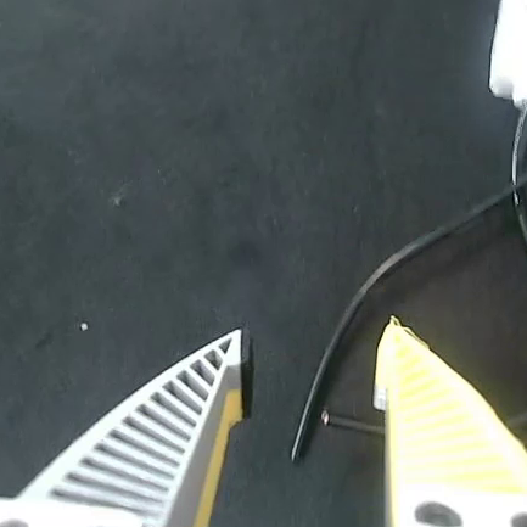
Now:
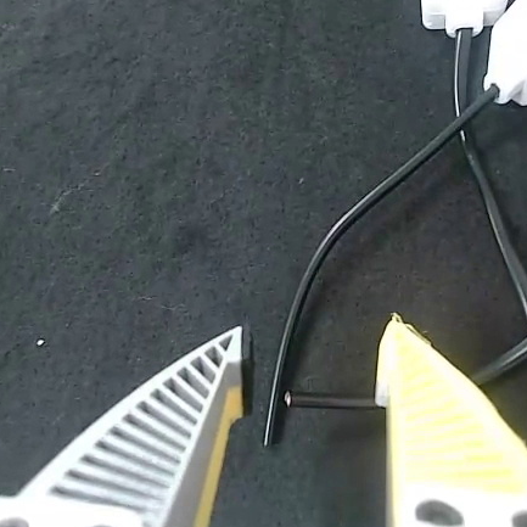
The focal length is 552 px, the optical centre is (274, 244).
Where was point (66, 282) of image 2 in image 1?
[116, 271]
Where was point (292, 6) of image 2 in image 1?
[368, 44]
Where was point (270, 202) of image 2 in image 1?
[324, 227]
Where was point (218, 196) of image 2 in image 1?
[274, 213]
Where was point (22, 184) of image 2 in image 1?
[85, 169]
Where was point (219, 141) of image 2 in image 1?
[282, 161]
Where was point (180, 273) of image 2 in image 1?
[228, 280]
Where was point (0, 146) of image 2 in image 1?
[68, 130]
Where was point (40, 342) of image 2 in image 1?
[84, 325]
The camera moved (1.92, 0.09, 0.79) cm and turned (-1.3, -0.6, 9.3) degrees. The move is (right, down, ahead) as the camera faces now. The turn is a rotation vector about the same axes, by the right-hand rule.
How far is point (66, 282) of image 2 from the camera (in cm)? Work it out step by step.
Match in image 1: (116, 271)
Lens distortion: small
Corrected for the turn = (116, 271) rotated by (1.3, 0.6, -9.3) degrees = (128, 283)
Disparity in x = 128 - 66 = 62 px
Pixels from centre = 128 - 274 = -146 px
Depth = (focal length * move right - pixels from centre * move ahead) / disparity = (552 * 1.92 - (-146) * 0.79) / 62 = (1059.84 - (-115.34)) / 62 = 1175.18 / 62 = 19.0 cm
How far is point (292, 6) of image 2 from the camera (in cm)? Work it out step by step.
Match in image 1: (368, 44)
Lens distortion: small
Corrected for the turn = (368, 44) rotated by (1.3, 0.6, -9.3) degrees = (340, 16)
Disparity in x = 340 - 292 = 48 px
Pixels from centre = 340 - 274 = 66 px
Depth = (focal length * move right - pixels from centre * move ahead) / disparity = (552 * 1.92 - 66 * 0.79) / 48 = (1059.84 - 52.14) / 48 = 1007.7 / 48 = 21.0 cm
